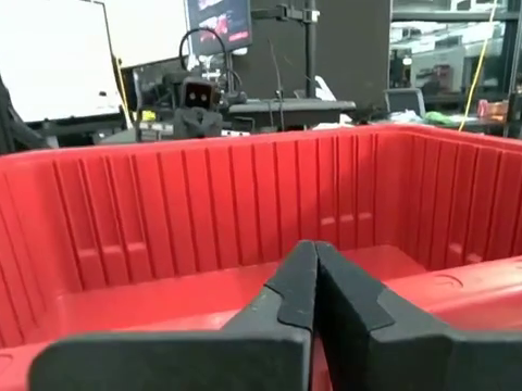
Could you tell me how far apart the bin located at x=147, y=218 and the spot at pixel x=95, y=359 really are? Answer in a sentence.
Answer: That's roughly 34.6 centimeters.
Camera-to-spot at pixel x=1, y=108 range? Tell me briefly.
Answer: Estimated at 65.3 centimeters.
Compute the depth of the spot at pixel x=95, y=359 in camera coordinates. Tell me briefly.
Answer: Somewhere near 3.7 centimeters.
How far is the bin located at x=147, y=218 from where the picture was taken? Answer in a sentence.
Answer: It's about 36.9 centimeters away.
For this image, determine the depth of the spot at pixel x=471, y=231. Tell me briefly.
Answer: Roughly 30.6 centimeters.
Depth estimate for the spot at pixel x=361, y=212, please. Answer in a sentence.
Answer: I'd estimate 41.0 centimeters.
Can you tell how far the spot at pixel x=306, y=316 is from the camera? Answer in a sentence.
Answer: I'd estimate 6.2 centimeters.
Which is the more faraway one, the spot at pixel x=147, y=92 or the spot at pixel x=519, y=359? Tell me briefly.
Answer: Farther: the spot at pixel x=147, y=92
